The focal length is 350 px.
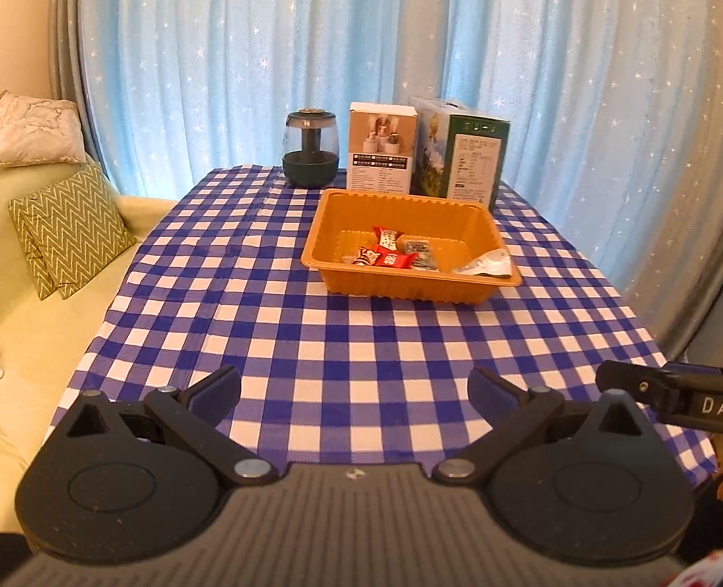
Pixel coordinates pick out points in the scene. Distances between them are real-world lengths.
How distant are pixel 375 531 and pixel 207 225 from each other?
62.3cm

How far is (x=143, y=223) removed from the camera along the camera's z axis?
3.586 feet

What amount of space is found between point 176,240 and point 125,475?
57.1cm

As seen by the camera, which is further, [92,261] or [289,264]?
[92,261]

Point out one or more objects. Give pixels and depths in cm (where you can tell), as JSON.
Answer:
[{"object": "dark glass jar", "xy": [309, 147]}, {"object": "white box", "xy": [380, 147], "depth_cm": 65.0}, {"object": "grey packet", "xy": [423, 253], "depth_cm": 50.3}, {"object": "green carton", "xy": [465, 156], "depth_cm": 58.7}, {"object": "white packet", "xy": [491, 264], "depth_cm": 42.6}, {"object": "orange tray", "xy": [401, 208], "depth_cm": 55.9}]

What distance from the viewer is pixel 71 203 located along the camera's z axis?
2.858ft

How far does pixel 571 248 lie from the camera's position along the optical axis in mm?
605

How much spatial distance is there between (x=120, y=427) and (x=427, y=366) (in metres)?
0.340

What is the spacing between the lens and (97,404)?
7.1 centimetres

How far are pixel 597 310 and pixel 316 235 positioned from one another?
1.468 ft

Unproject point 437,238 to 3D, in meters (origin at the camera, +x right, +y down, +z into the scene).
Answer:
(0.129, -0.094, 0.580)

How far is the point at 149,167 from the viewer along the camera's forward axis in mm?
1142

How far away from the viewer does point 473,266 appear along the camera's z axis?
44.5 cm

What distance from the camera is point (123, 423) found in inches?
2.62

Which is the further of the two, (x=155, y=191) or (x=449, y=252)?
(x=155, y=191)

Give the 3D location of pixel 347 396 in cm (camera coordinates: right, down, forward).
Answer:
(-1.4, 10.3, 33.9)

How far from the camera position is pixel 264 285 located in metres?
0.463

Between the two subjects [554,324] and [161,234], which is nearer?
[554,324]
